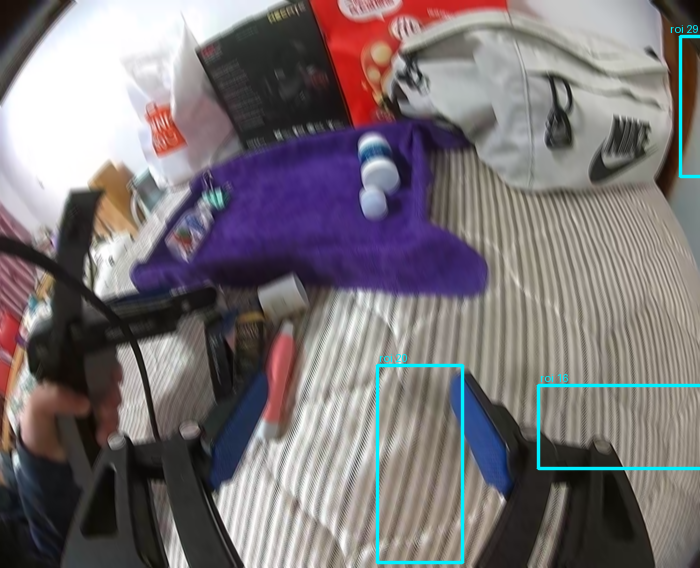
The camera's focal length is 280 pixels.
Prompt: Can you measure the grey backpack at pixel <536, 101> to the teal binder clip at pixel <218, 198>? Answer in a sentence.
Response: As the crow flies, the grey backpack at pixel <536, 101> to the teal binder clip at pixel <218, 198> is 15.3in.

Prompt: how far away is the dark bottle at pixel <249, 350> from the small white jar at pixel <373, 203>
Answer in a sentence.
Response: The direct distance between the small white jar at pixel <373, 203> and the dark bottle at pixel <249, 350> works out to 6.3in.

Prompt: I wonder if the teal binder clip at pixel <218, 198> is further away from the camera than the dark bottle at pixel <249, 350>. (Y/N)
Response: Y

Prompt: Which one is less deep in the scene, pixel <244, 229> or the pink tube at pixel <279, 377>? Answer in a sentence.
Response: Checking pixel <244, 229> against the pink tube at pixel <279, 377>, the one with less depth is the pink tube at pixel <279, 377>.

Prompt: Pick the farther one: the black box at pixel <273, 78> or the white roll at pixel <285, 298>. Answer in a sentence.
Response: Between the black box at pixel <273, 78> and the white roll at pixel <285, 298>, the object deeper in the scene is the black box.

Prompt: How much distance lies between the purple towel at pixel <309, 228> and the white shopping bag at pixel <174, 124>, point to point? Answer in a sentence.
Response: Going straight from the purple towel at pixel <309, 228> to the white shopping bag at pixel <174, 124> covers 13.4in.

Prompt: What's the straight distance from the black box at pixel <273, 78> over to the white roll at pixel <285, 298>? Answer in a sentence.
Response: Measured in 3D, the distance from the black box at pixel <273, 78> to the white roll at pixel <285, 298> is 13.8in.

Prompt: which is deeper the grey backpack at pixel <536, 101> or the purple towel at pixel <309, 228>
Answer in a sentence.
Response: Of the grey backpack at pixel <536, 101> and the purple towel at pixel <309, 228>, the one farther from the camera is the purple towel.

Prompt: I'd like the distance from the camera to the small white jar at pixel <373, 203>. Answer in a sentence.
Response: From where the picture was taken, the small white jar at pixel <373, 203> is about 9.4in away.

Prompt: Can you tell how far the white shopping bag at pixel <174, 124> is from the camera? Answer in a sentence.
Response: In this image, the depth of the white shopping bag at pixel <174, 124> is roughly 13.4in.

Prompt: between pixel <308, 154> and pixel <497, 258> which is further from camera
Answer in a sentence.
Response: Comparing pixel <497, 258> and pixel <308, 154>, the more distant object is pixel <308, 154>.

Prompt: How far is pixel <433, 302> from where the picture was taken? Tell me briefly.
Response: The distance from the camera to pixel <433, 302> is 7.6in.

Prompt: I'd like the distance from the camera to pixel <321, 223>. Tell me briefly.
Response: Pixel <321, 223> appears at a camera distance of 10.6in.

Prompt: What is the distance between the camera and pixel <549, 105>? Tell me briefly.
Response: In this image, the depth of pixel <549, 105> is roughly 5.8in.

